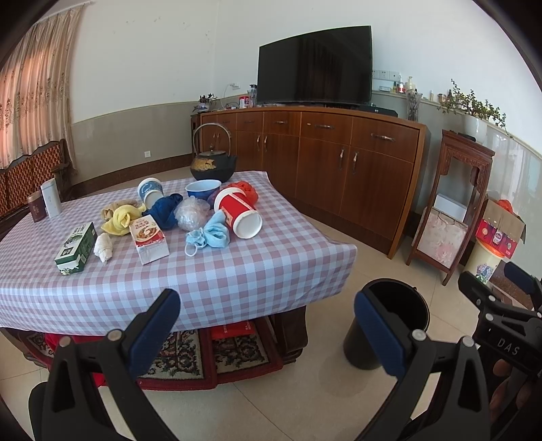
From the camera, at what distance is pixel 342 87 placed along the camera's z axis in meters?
1.128

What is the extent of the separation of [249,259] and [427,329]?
86.9 cm

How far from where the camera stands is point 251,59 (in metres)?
1.782

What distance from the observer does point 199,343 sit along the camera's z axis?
49.9 cm

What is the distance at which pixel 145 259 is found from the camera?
0.284m

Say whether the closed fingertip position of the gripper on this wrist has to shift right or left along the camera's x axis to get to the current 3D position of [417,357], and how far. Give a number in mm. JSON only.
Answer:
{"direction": "right", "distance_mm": 54}

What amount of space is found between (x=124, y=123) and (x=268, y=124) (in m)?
1.986

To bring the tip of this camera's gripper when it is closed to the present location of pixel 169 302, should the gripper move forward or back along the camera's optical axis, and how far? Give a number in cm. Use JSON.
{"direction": "back", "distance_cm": 3.9}

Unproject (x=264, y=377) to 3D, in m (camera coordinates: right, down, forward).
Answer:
(-0.003, 0.448, 0.524)

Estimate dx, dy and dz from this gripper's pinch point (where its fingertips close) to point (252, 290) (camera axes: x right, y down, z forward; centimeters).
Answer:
(-1.9, 5.7, 18.2)

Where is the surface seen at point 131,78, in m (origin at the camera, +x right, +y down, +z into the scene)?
(-1.721, -1.968, 1.694)

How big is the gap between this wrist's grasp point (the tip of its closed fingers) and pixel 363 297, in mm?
63

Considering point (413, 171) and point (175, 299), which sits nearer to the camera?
point (175, 299)

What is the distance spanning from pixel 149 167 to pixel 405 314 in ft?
9.979

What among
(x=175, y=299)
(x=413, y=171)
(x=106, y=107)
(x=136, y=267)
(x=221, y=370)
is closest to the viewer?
(x=175, y=299)

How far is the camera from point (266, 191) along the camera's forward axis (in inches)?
22.21

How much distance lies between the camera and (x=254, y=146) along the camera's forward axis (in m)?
1.640

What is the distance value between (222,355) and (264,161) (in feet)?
4.746

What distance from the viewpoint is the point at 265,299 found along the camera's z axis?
33.4 cm

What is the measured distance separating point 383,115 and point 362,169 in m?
0.334

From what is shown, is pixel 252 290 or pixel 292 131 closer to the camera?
pixel 252 290

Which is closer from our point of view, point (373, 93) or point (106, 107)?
point (373, 93)

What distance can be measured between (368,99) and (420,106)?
0.374 m

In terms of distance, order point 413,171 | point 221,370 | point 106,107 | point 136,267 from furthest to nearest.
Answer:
point 106,107
point 413,171
point 221,370
point 136,267

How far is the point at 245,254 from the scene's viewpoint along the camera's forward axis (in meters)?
0.318

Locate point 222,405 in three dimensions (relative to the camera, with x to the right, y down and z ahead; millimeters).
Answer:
(-124, 500, 430)

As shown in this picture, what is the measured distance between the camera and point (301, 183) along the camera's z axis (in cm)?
140.4
